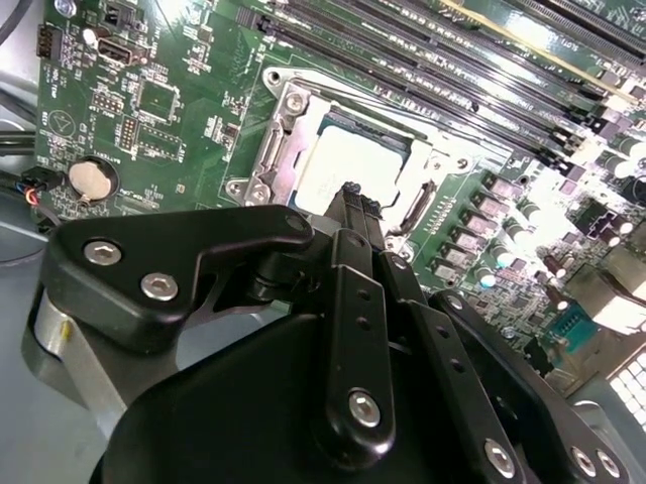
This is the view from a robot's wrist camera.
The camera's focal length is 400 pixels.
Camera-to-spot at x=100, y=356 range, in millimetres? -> Approx. 67 millimetres.
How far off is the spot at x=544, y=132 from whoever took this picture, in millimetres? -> Approx. 176 millimetres.
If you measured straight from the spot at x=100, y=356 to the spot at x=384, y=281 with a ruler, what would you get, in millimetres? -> Approx. 73 millimetres.
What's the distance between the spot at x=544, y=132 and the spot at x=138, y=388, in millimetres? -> Approx. 185 millimetres.
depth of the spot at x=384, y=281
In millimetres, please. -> Approx. 115 millimetres.
